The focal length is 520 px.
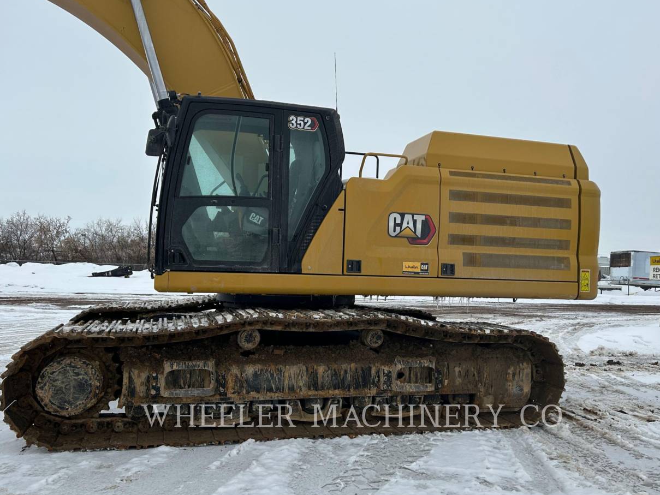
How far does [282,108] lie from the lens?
4601mm

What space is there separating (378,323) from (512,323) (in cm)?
1037

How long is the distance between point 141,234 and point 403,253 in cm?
5397

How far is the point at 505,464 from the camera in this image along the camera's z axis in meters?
3.68

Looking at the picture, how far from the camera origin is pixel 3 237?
48.3 m

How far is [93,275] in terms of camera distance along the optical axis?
1097 inches

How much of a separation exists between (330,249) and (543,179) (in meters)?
2.30

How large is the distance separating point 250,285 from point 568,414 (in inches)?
130

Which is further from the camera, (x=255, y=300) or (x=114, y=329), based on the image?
(x=255, y=300)

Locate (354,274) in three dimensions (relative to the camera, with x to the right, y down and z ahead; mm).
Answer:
(216, 240, 4593)

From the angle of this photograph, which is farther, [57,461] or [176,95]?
[176,95]

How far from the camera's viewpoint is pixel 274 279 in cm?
443

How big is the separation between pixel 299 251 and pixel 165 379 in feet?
4.93

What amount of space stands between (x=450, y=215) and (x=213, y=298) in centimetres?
300

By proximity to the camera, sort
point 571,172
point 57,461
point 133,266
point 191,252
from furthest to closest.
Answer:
1. point 133,266
2. point 571,172
3. point 191,252
4. point 57,461

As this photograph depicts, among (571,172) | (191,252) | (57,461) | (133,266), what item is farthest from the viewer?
(133,266)

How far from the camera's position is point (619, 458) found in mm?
3863

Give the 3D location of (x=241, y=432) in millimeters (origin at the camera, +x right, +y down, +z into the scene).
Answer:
(-721, 1500, 4220)

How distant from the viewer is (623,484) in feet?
11.0

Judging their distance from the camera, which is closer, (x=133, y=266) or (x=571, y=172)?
(x=571, y=172)

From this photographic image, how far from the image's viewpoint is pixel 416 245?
4.74 meters

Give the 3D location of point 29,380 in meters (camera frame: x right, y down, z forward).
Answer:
(-2.29, 1.01, 4.01)

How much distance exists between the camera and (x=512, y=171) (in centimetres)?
518
